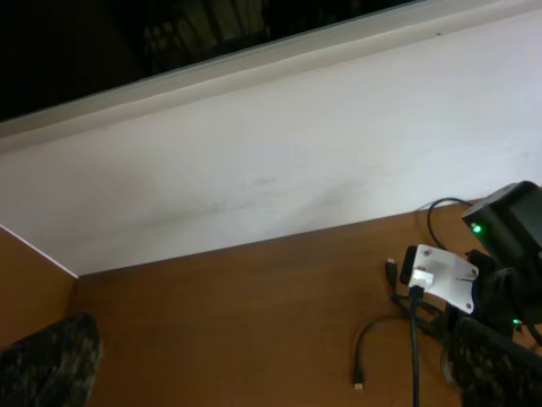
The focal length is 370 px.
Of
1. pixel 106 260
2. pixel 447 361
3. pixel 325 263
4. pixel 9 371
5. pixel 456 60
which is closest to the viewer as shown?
pixel 9 371

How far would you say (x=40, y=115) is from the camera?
57.6cm

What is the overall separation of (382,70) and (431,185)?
0.28m

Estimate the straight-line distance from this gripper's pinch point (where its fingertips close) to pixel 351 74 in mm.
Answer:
467

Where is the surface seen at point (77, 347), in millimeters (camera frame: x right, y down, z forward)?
(-45, 33, 86)

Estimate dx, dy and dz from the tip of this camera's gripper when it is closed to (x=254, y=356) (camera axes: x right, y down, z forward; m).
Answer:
(-0.030, 0.231, 0.538)

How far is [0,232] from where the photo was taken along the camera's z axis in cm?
70.2

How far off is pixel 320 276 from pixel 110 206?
0.41 meters

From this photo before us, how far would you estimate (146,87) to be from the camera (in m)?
0.54

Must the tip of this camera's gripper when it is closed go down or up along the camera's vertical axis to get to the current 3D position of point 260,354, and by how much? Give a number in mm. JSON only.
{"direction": "down", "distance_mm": 227}

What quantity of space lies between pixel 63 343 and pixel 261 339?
607mm

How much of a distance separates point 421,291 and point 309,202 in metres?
0.33

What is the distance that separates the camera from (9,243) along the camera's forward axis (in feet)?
2.34

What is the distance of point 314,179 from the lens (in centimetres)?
65.0

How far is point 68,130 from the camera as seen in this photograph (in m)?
0.56

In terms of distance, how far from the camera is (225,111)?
539 millimetres

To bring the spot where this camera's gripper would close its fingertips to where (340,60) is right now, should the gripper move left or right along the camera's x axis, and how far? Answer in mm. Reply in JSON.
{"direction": "right", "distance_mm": 91}

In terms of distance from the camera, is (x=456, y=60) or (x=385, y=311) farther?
(x=385, y=311)

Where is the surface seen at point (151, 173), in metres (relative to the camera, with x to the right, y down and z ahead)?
(-0.201, -0.051, 0.626)

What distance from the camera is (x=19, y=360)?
6.8cm

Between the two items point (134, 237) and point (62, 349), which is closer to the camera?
point (62, 349)

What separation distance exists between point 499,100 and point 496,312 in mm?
340

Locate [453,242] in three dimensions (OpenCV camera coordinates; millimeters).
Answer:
(335, 71, 661)

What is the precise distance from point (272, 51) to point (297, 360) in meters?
0.48

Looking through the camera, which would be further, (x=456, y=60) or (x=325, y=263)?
(x=325, y=263)

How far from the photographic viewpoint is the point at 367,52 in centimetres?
47.7

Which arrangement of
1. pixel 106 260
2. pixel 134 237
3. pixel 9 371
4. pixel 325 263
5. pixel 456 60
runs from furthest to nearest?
pixel 106 260 → pixel 134 237 → pixel 325 263 → pixel 456 60 → pixel 9 371
